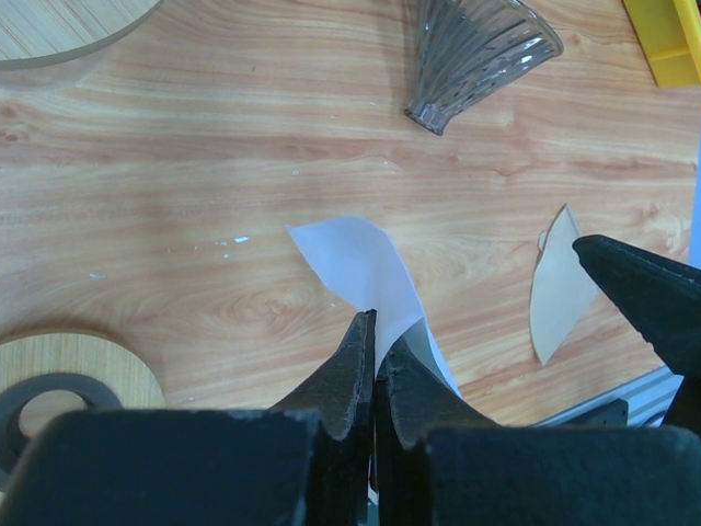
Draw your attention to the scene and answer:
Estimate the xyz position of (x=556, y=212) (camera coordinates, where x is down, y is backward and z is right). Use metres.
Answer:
(-0.048, -0.438, 0.196)

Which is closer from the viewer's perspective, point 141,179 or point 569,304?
point 141,179

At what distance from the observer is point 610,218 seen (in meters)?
0.486

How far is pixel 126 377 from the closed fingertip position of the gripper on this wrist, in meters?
0.161

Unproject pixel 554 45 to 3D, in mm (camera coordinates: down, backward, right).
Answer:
(-132, -279, 124)

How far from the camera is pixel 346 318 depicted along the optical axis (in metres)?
0.337

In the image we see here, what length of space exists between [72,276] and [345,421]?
0.230 m

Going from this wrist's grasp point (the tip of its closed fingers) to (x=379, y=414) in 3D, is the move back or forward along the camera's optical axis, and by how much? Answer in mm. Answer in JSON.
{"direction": "back", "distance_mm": 75}

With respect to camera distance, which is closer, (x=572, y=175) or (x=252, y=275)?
(x=252, y=275)

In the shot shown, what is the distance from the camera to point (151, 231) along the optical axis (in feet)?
0.871

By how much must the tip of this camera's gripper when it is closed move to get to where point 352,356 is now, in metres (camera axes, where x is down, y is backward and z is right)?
(0.002, 0.045, -0.007)

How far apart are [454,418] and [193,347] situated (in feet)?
0.788

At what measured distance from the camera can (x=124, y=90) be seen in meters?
0.250

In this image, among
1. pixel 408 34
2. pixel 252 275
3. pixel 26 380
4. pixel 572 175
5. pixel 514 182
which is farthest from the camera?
pixel 572 175

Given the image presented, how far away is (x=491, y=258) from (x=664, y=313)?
24.0 centimetres

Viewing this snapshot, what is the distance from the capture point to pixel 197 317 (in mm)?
284

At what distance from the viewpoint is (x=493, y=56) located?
28.2 cm

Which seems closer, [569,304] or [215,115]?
[215,115]

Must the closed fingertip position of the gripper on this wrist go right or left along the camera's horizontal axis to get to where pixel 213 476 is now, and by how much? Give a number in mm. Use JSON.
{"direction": "left", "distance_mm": 17}

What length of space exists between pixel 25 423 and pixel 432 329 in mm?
267

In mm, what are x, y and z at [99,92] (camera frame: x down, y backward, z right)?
(-85, -244, -126)

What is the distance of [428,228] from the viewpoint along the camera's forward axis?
1.191 ft

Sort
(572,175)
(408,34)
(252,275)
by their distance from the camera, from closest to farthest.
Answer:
(252,275) → (408,34) → (572,175)

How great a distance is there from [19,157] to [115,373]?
0.113m

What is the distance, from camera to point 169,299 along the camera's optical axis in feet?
0.901

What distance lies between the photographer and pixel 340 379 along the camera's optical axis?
3.60 inches

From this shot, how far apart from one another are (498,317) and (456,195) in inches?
4.80
